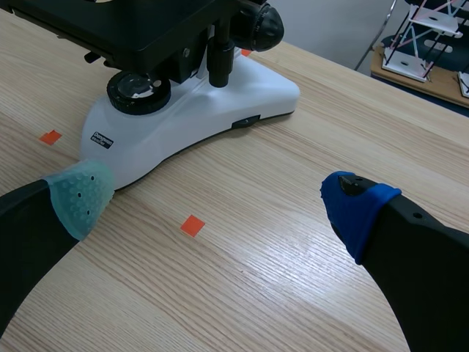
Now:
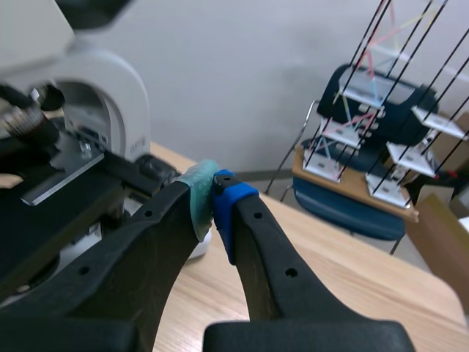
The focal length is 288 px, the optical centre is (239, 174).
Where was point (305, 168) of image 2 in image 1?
[385, 66]
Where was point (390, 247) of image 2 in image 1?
out of view
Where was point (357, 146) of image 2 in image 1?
[456, 33]
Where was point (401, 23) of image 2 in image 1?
out of view
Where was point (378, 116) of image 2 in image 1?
out of view
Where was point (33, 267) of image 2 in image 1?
[170, 42]
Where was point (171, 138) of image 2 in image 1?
hidden
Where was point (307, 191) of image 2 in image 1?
hidden
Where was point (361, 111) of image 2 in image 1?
out of view
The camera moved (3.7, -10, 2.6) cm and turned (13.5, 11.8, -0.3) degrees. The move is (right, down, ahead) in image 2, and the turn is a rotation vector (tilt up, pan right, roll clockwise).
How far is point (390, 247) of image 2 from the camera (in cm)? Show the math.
Match in image 1: out of view, so can't triangulate
Estimated depth ≈ 127.8 cm
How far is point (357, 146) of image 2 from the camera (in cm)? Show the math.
Match in image 1: (456, 33)
Lens distortion: too large to triangulate
Estimated depth ≈ 105.8 cm
